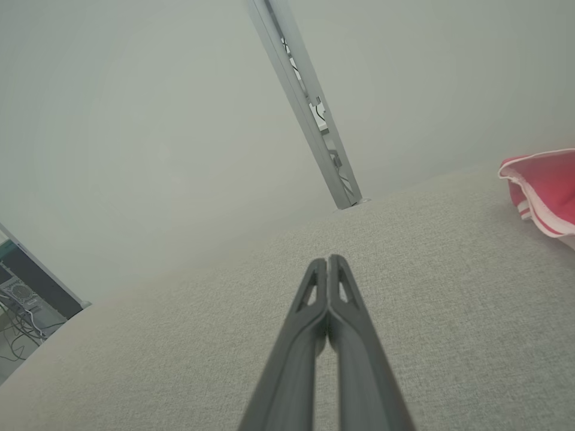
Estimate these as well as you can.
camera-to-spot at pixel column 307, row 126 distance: 0.642 meters
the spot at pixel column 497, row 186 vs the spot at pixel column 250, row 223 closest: the spot at pixel column 497, row 186
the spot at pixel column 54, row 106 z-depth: 0.710 meters
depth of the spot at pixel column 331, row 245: 0.341 meters
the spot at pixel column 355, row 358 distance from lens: 0.064 meters
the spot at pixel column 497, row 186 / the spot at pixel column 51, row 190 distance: 0.998 meters
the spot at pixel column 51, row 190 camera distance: 0.825 meters
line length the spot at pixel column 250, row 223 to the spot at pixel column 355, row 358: 0.730 meters
